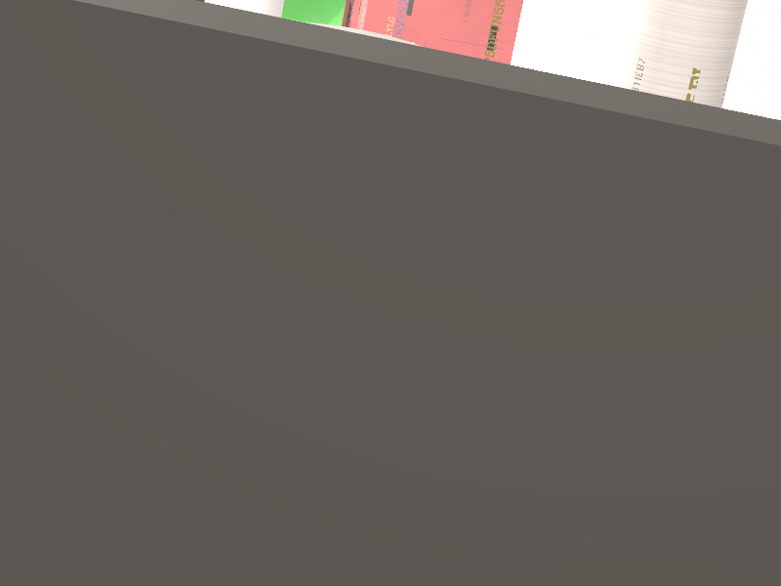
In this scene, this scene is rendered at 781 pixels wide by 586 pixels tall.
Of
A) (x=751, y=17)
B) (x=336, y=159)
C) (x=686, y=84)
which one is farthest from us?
(x=751, y=17)

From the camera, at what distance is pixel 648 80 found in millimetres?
976

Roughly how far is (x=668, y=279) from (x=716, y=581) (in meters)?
0.054

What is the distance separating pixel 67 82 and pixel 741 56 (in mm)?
1144

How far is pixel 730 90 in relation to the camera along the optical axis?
130.9 centimetres

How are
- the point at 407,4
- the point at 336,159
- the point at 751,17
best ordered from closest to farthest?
1. the point at 336,159
2. the point at 407,4
3. the point at 751,17

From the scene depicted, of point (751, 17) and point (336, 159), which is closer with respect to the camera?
point (336, 159)

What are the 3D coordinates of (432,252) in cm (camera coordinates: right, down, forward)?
(0.7, -0.7, 33.7)

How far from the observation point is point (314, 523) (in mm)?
353

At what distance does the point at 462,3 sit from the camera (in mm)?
817

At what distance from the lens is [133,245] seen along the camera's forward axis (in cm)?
34.2

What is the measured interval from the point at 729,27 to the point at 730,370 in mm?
659

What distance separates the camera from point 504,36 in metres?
0.823

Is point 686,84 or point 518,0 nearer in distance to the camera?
point 518,0

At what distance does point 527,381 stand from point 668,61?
0.650 metres

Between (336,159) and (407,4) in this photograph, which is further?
(407,4)

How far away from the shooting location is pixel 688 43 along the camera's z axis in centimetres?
96.8

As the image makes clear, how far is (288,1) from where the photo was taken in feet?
3.748

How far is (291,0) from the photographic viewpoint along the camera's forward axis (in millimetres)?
1142

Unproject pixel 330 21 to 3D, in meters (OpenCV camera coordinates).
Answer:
(-0.033, -0.148, 1.139)

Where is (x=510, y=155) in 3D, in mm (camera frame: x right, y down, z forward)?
(19, -22, 331)

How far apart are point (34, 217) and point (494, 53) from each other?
49.9cm

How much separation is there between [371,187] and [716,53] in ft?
2.183
